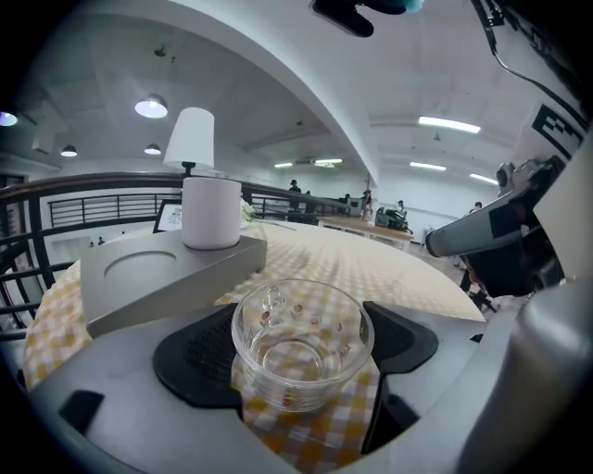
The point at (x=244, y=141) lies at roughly 448 centimetres from the camera.
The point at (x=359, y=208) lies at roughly 320 centimetres from the camera.
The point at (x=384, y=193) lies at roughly 519 centimetres from the camera.
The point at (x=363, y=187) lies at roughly 517 centimetres from the camera.
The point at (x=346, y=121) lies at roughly 186 centimetres from the camera.
